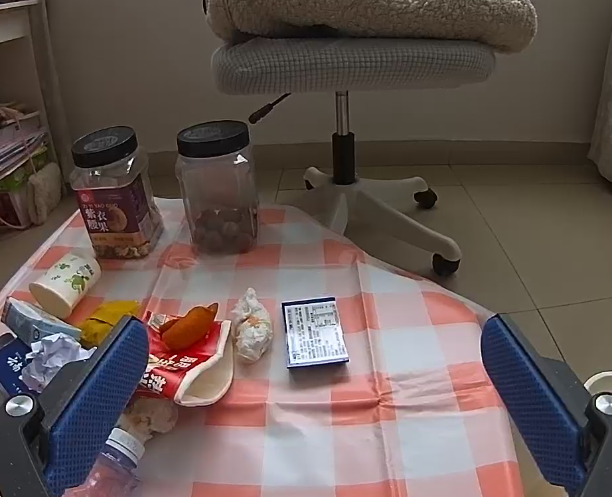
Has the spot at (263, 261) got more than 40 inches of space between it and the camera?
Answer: no
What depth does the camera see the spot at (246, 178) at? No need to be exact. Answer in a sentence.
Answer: The spot at (246, 178) lies at roughly 20 inches from the camera.
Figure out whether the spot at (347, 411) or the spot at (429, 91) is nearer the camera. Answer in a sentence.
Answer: Looking at the spot at (429, 91) and the spot at (347, 411), what sits nearer the lens is the spot at (347, 411).
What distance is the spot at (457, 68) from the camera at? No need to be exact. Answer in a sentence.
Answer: The spot at (457, 68) has a depth from the camera of 22 inches.
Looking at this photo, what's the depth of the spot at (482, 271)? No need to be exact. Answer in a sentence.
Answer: The camera's distance to the spot at (482, 271) comes out to 35 inches.
